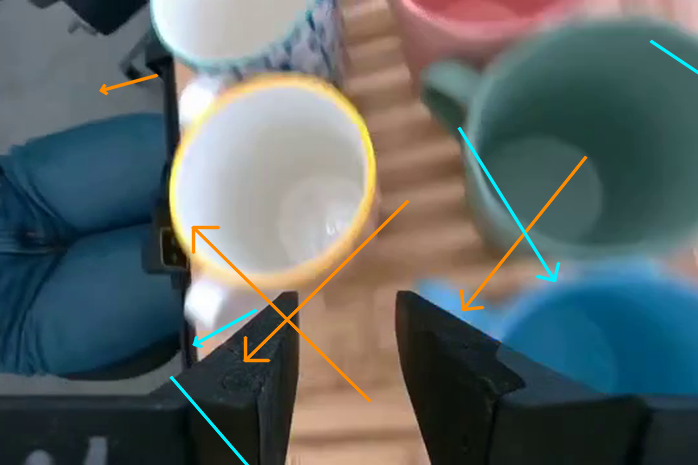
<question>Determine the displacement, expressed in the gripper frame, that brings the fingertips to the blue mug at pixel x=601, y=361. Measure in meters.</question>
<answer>About 0.131 meters to the right, 0.073 meters down and 0.071 meters forward.</answer>
